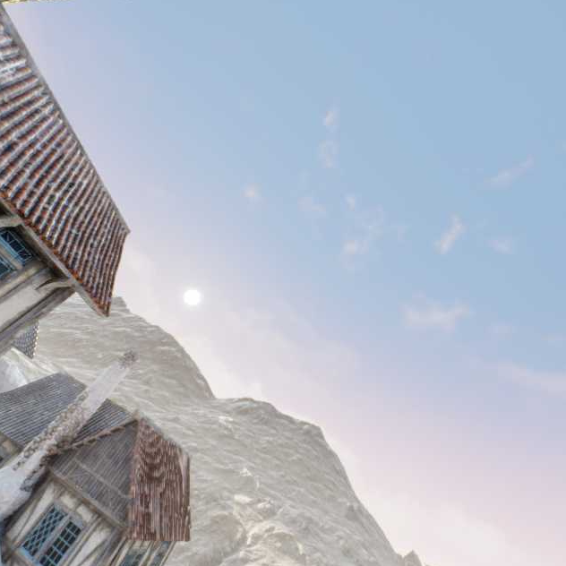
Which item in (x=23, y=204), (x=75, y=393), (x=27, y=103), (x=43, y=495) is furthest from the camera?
(x=75, y=393)

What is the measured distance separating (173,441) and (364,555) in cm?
6746

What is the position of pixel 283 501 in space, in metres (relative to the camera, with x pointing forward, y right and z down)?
(62.33, 0.02, 47.59)

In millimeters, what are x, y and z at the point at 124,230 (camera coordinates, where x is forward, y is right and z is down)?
(9883, -5468, -1811)

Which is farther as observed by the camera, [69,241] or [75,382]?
[75,382]

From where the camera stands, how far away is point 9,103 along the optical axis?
5668 mm

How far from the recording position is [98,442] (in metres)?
11.4

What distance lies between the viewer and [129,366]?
1361 cm

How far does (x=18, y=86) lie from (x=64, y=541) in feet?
43.8

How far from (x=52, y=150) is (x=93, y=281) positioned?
3.19m

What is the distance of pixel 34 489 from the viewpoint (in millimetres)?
10522

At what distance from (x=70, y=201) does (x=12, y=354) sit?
6483 cm

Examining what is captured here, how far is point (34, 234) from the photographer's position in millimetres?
5595

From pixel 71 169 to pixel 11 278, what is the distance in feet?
10.7

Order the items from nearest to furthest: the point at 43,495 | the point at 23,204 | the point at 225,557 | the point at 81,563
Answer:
the point at 23,204 → the point at 81,563 → the point at 43,495 → the point at 225,557

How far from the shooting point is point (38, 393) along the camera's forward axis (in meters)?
14.5

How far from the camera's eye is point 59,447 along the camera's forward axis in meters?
11.2

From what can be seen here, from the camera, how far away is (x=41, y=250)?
19.2ft

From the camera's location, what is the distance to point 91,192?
807 centimetres

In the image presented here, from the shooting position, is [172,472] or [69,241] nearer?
[69,241]

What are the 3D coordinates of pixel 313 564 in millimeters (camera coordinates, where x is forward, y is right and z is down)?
(43706, 4516, 42924)

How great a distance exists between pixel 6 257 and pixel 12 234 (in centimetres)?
47

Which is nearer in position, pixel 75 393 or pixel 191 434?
pixel 75 393
